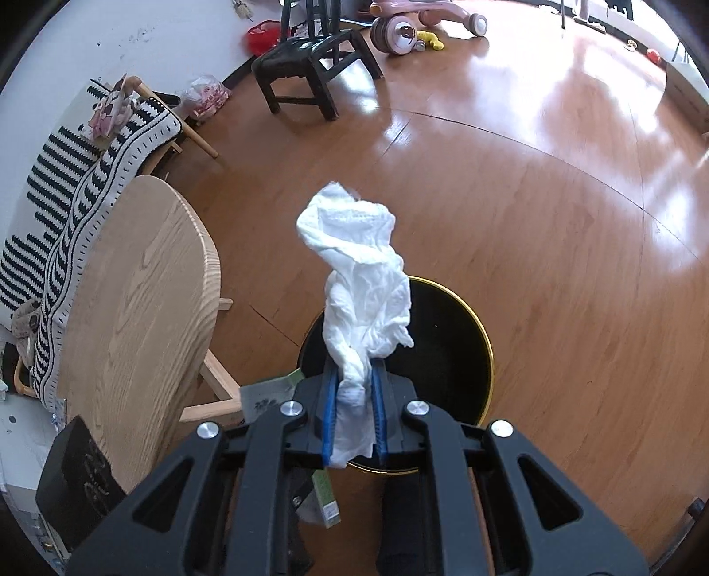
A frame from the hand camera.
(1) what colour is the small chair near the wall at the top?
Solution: The small chair is a very dark green, close to black.
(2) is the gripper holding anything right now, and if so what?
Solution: Yes, it's holding a crumpled white tissue between its fingers.
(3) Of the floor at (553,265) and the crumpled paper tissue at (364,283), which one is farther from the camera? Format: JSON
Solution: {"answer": "floor"}
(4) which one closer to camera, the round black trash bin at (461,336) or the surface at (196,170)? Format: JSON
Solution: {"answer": "round black trash bin at (461,336)"}
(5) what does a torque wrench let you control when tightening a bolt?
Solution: The tightening torque applied
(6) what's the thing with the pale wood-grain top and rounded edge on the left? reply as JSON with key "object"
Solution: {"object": "wooden table"}
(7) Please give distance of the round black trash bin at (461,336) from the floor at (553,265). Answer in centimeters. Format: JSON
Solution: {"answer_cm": 37.5}
